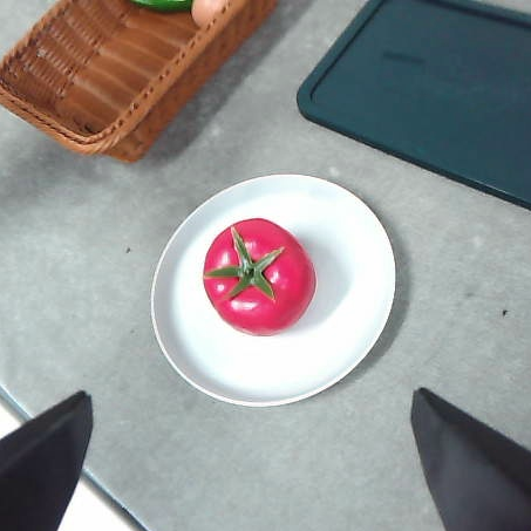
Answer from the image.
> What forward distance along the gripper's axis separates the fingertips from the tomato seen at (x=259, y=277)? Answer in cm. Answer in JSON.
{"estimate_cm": 21.4}
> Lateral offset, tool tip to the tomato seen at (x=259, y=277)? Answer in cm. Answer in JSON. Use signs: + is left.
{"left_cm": -0.4}
